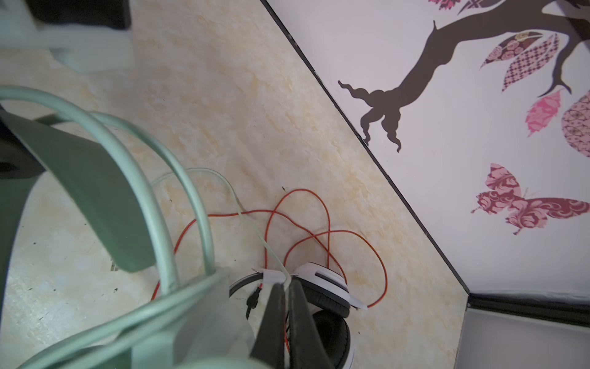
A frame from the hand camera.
**Camera distance of the surface at (x=187, y=91), in m? Just the number.**
0.402

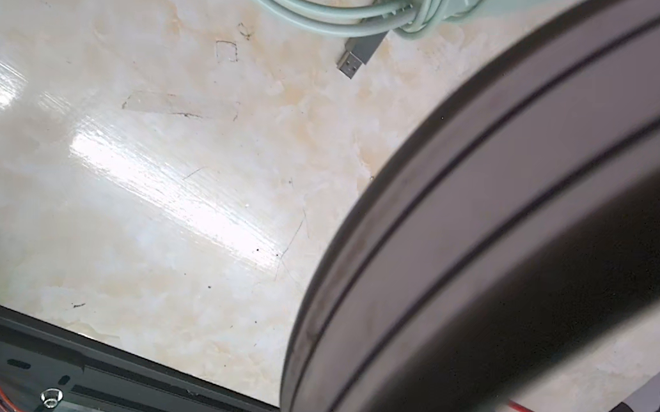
**Camera distance of the surface at (x=620, y=385), in m? Just the number.**
0.705

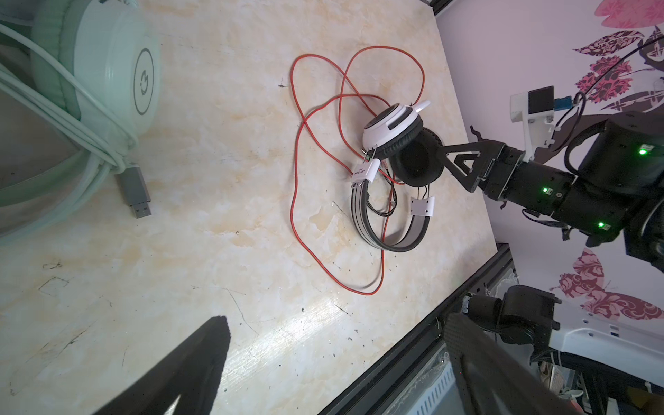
**Camera distance of the surface at (x=361, y=188), in m? Just the number.**
0.340

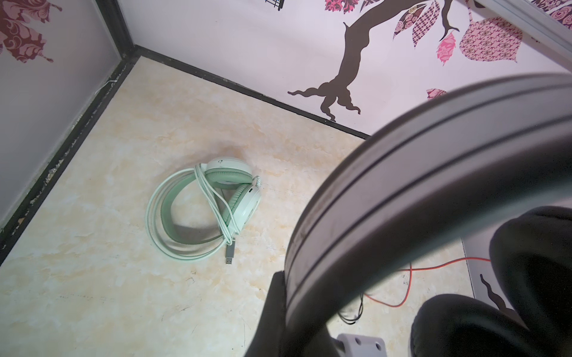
**Camera distance of the surface at (x=88, y=304), in m? Just the number.**
0.341

